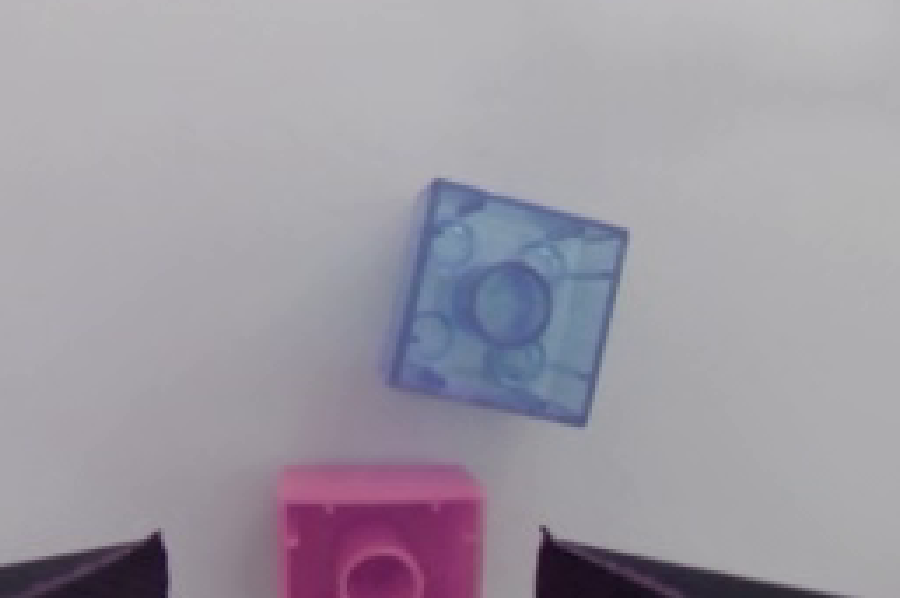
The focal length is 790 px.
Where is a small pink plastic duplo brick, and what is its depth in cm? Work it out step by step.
Position in the image: (383, 568)
Endpoints: (278, 571), (478, 571)
Apparent size = 478 − 278 = 200 px
Physical size ≈ 2.9 cm
Depth = focal length × physical size ÷ apparent size = 790 × 2.9 ÷ 200 = 11.5 cm
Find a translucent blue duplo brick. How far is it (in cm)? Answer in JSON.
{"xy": [509, 305], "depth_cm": 11.6}
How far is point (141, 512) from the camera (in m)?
0.137
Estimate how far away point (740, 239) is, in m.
0.139
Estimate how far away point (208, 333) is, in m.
0.135
